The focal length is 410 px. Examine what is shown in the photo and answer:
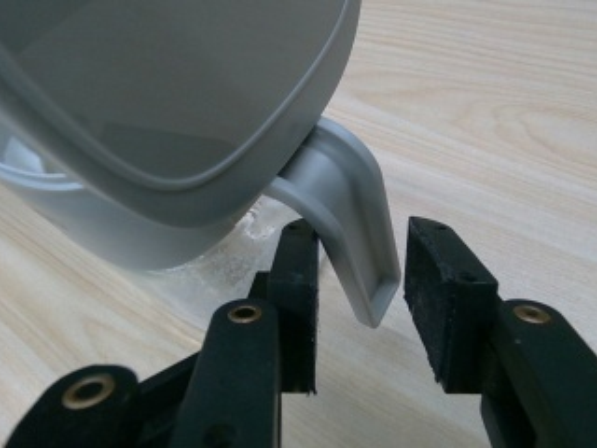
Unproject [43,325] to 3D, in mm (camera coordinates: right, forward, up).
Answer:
(-116, 192, -46)

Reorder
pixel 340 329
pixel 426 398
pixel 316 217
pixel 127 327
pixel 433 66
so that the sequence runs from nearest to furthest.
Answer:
pixel 316 217 → pixel 426 398 → pixel 340 329 → pixel 127 327 → pixel 433 66

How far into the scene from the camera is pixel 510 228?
0.542 ft

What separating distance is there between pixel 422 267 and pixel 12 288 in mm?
209

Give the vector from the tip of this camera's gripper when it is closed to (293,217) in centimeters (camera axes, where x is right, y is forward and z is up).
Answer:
(-1.9, 8.3, 1.2)

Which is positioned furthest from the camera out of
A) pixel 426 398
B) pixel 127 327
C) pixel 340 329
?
pixel 127 327

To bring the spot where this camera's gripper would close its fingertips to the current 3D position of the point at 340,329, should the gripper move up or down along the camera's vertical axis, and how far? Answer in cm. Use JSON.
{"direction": "down", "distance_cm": 3.3}

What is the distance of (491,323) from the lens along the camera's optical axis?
0.072 metres

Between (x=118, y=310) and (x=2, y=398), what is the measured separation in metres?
0.055

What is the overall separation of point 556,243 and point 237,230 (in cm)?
14.0

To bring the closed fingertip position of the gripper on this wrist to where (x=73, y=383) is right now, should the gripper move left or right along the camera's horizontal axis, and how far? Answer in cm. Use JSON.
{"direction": "left", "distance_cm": 5.0}

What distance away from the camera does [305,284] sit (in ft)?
0.247

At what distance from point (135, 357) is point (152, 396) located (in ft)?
0.395

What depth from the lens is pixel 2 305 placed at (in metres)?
0.204

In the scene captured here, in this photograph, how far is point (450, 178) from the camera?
186 mm

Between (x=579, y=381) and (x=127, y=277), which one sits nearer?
(x=579, y=381)

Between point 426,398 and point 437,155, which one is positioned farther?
point 437,155

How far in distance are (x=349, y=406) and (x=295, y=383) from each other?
76mm

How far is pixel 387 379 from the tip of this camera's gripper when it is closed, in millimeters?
60

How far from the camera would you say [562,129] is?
0.613 feet

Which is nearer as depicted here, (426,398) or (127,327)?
(426,398)

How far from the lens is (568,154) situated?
17.9 cm

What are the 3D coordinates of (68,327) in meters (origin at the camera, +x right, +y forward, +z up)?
(-0.103, 0.188, -0.047)

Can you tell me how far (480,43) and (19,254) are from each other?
0.283 m

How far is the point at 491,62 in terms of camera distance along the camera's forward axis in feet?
0.730

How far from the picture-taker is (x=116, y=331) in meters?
0.181

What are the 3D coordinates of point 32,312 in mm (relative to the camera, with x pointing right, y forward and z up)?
(-124, 197, -42)
